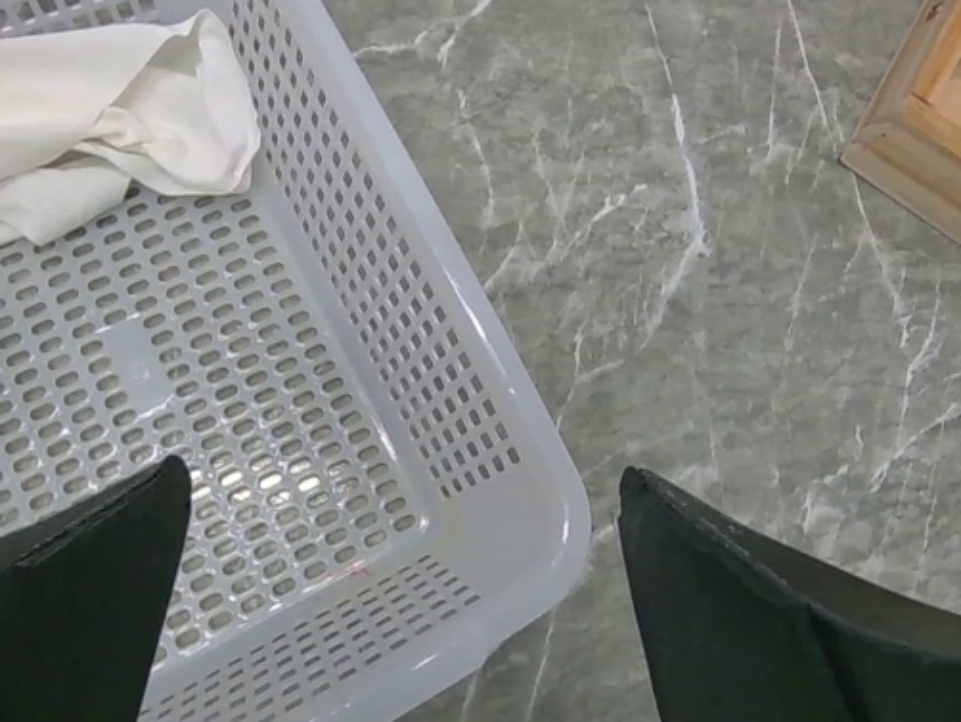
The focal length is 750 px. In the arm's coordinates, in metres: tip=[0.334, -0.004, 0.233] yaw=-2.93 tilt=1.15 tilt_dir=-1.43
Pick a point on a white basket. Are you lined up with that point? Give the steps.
White basket: at (397, 311)
Where the gripper would land if it went straight down: (345, 547)
Gap right in the picture ≈ 0.015 m
Gap up in the picture ≈ 0.097 m
Picture right, in the arm's axes = (cos(yaw), sin(yaw)) = (cos(-2.93), sin(-2.93)) = (-0.978, -0.210)
Picture up, in the arm's axes = (-sin(yaw), cos(yaw)) = (0.210, -0.978)
Move = gap right × picture right + gap up × picture up = 0.015 × (-0.978, -0.210) + 0.097 × (0.210, -0.978) = (0.006, -0.098) m
Target = tip + move = (0.334, -0.004) + (0.006, -0.098) = (0.340, -0.102) m
Distance to move = √(0.006² + (-0.098)²) = 0.098 m
Lined up (within 0.02 m)? 0.098 ≥ 0.02, so no
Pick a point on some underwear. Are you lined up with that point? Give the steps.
Underwear: at (33, 138)
Where the gripper would land if it went straight down: (345, 547)
Gap right in the picture ≈ -0.152 m
Gap up in the picture ≈ 0.176 m
Picture right, in the arm's axes = (cos(yaw), sin(yaw)) = (cos(-2.93), sin(-2.93)) = (-0.978, -0.210)
Picture up, in the arm's axes = (-sin(yaw), cos(yaw)) = (0.210, -0.978)
Move = gap right × picture right + gap up × picture up = -0.152 × (-0.978, -0.210) + 0.176 × (0.210, -0.978) = (0.186, -0.140) m
Target = tip + move = (0.334, -0.004) + (0.186, -0.140) = (0.520, -0.144) m
Distance to move = √(0.186² + (-0.140)²) = 0.233 m
Lined up (within 0.02 m)? 0.233 ≥ 0.02, so no
